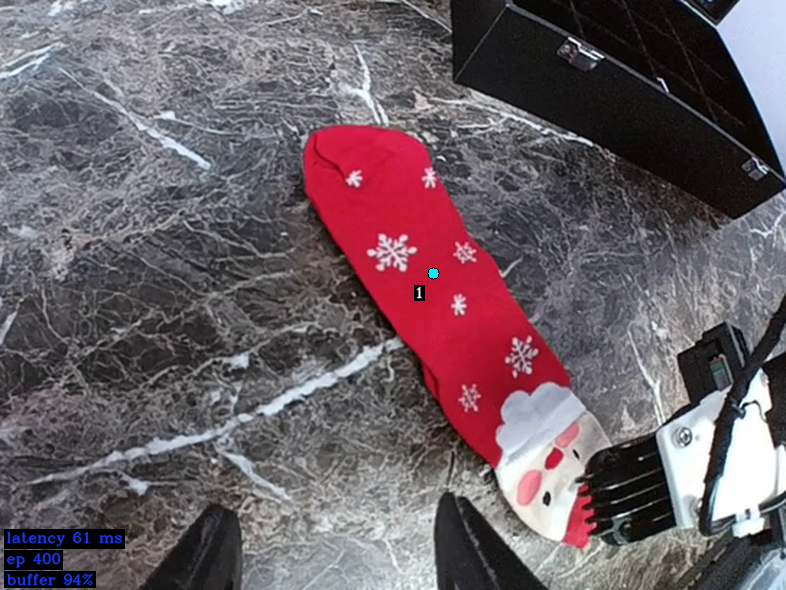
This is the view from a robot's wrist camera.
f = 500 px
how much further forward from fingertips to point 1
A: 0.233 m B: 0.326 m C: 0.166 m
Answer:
C
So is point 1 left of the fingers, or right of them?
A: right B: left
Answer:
A
